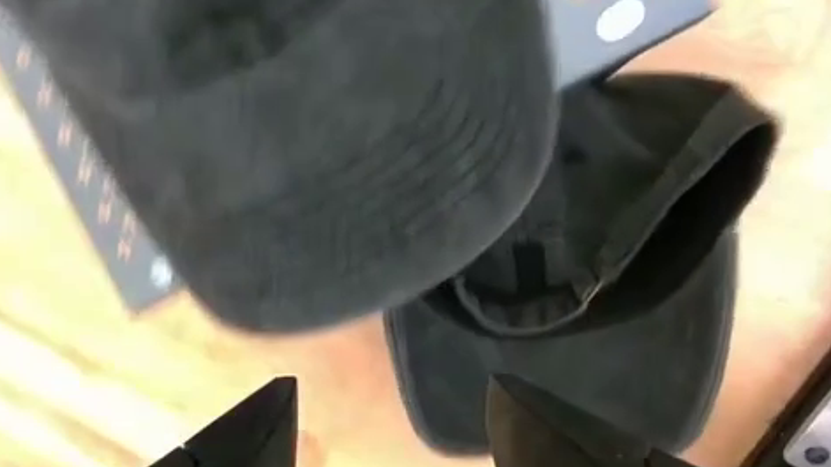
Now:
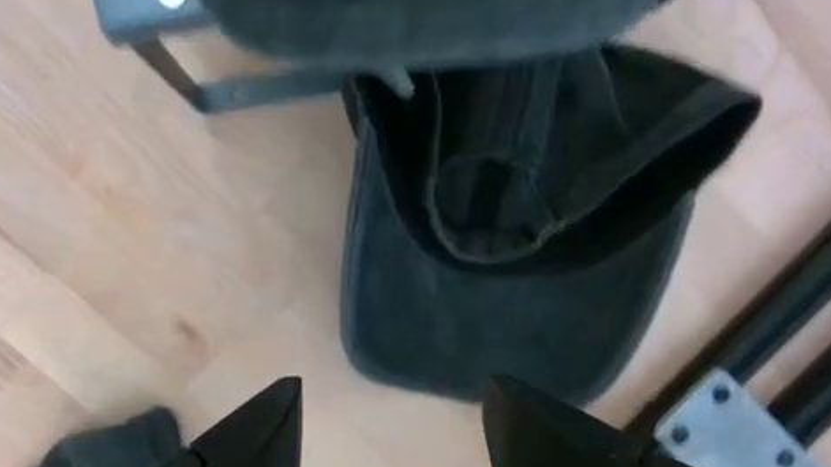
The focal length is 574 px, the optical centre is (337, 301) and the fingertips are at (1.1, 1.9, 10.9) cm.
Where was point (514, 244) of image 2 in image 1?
[562, 308]
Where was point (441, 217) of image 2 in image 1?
[483, 304]
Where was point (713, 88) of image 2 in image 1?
[723, 113]
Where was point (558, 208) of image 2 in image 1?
[595, 268]
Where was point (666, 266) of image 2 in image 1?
[725, 298]
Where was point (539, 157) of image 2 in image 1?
[560, 227]
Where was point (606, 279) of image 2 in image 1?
[669, 319]
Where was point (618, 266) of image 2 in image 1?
[677, 307]
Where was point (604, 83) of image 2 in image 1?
[607, 130]
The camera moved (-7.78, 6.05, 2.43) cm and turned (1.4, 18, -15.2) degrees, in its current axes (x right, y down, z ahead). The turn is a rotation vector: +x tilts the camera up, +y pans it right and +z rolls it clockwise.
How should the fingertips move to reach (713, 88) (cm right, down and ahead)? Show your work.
In image 1: (723, 113)
Lens distortion: small
Without the rotation = (723, 113) rotated by (-1.4, -18, 15.2) degrees = (528, 224)
Shift in x = 528 - 713 = -185 px
Pixels from centre = 528 - 337 = 191 px
Depth = (focal length * move right - pixels from centre * move ahead) / shift = (574 * (-7.78) - 191 * 2.43) / (-185) = (-4465.72 - 464.13) / (-185) = -4929.85 / (-185) = 26.6 cm
Right of the camera ~ 17.7 cm
Down from the camera ~ -10.0 cm
From the fingertips = (right, down, depth) - fingertips = (17.7, -10.0, 26.6) - (1.1, 1.9, 10.9) = (16.6, -11.9, 15.7) cm
If I closed now, would that point be between the fingertips? no
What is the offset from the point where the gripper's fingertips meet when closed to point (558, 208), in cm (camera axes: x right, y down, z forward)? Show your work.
In image 1: (595, 268)
Lens distortion: small
Without the rotation = (595, 268) rotated by (-1.4, -18, 15.2) degrees = (399, 325)
Shift in x = 399 - 558 = -159 px
Pixels from centre = 399 - 337 = 62 px
Depth = (focal length * move right - pixels from centre * move ahead) / shift = (574 * (-7.78) - 62 * 2.43) / (-159) = (-4465.72 - 150.66) / (-159) = -4616.38 / (-159) = 29.0 cm
Right of the camera = (x - centre x) * depth / focal length = (558 - 337) * 29.0 / 574 = 11.2 cm
Down from the camera = (y - centre y) * depth / focal length = (208 - 301) * 29.0 / 574 = -4.7 cm
From the fingertips = (right, down, depth) - fingertips = (11.2, -4.7, 29.0) - (1.1, 1.9, 10.9) = (10.1, -6.6, 18.1) cm
If I closed now, would that point be between the fingertips? no
